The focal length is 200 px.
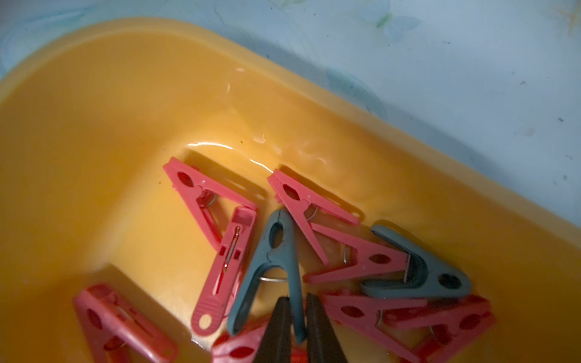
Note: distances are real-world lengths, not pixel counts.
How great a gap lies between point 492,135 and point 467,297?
0.106 m

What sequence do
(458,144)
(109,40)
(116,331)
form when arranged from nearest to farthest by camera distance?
(109,40)
(116,331)
(458,144)

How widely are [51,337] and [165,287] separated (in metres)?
0.052

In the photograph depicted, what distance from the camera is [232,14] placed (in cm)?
15.5

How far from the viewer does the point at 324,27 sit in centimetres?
15.6

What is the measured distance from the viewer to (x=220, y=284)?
105 mm

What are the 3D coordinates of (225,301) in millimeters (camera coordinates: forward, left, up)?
(104, 35, -54)

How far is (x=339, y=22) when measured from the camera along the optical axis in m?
0.157

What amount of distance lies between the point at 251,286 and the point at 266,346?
42mm

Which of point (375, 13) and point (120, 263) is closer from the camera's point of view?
point (120, 263)

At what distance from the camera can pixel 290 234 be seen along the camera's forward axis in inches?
4.29

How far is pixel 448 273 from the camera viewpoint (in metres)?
0.110

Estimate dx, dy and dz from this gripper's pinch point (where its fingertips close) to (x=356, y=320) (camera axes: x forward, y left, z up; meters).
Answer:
(0.011, -0.032, -0.014)

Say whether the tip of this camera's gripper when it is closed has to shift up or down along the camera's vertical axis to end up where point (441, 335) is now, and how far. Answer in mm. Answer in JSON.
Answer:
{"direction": "down", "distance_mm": 23}

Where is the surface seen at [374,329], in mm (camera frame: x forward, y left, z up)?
(106, -42, -69)

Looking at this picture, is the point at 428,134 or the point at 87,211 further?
the point at 428,134

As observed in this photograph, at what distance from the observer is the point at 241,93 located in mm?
89

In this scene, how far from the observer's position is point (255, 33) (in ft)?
0.501

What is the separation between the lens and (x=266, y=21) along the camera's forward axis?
0.509 feet

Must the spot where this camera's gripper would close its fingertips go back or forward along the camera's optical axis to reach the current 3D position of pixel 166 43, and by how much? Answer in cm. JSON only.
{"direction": "back", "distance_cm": 2.0}

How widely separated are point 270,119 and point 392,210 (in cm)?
7.8

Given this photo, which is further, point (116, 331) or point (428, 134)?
point (428, 134)

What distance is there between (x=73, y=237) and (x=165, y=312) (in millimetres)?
57

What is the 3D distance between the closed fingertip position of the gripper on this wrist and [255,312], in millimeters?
29

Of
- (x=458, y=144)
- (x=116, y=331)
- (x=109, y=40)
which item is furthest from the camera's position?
(x=458, y=144)

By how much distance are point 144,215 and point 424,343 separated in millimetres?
173

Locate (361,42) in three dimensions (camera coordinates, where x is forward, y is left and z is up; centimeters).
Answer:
(15.4, -5.2, 10.3)
